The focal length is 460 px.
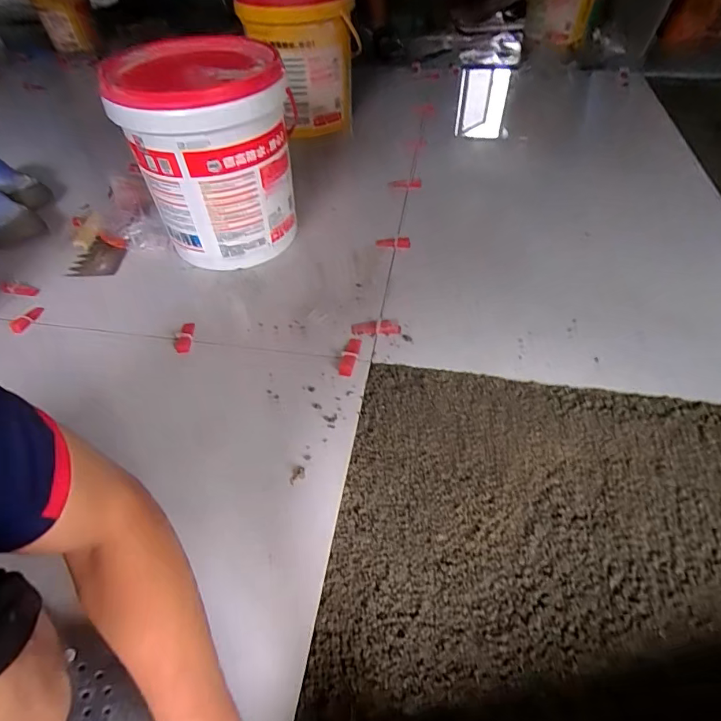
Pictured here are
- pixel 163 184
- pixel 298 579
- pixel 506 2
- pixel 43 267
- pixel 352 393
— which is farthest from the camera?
pixel 506 2

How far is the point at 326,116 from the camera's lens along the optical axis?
4.318ft

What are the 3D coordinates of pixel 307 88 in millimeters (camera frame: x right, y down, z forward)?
(-145, -741, 1249)

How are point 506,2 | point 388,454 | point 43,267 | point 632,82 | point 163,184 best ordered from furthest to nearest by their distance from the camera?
point 506,2, point 632,82, point 43,267, point 163,184, point 388,454

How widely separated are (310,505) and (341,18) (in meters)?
1.191

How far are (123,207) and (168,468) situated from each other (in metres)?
0.683

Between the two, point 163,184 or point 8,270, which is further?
point 8,270

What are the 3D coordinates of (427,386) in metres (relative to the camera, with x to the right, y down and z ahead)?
(0.111, 0.043, 0.755)

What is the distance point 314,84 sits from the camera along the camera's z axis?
1235mm

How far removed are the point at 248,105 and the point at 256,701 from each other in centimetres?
82.6

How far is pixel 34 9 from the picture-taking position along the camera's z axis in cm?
176.2

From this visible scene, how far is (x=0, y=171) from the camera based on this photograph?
3.554ft

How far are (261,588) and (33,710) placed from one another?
15.28 inches

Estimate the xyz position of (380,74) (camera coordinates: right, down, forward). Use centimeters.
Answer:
(7.8, -111.2, 178.7)

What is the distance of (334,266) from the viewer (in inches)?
37.41

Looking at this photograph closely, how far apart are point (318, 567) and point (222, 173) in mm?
654

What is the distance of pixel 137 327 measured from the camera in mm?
855

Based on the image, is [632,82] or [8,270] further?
[632,82]

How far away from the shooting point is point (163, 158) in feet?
2.539

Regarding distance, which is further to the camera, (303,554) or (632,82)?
(632,82)

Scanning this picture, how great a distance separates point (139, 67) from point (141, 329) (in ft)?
1.585

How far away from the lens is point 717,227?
947mm

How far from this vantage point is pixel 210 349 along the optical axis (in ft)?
2.688
